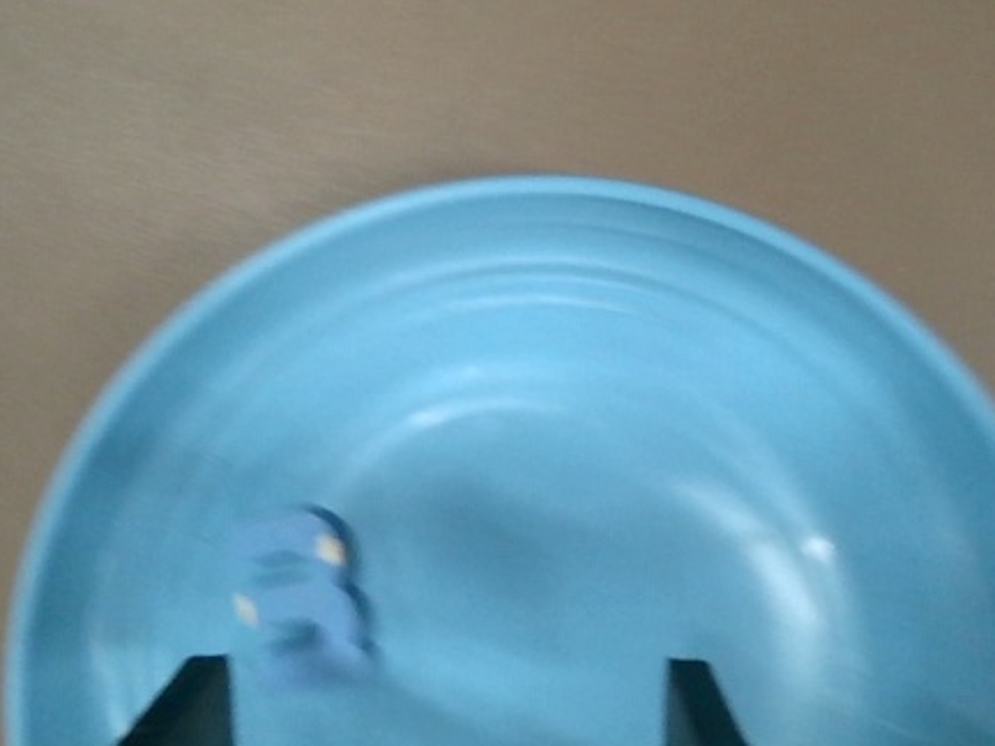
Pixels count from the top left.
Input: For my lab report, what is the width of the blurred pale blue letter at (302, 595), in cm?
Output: Something like 2.5 cm.
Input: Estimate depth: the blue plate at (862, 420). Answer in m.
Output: I'd estimate 0.173 m.
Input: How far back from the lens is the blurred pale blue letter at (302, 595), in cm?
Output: Around 17.9 cm.
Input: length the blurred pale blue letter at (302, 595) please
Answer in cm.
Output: About 3.6 cm.
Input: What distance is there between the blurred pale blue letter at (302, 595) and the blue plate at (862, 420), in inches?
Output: Close to 4.6 in.
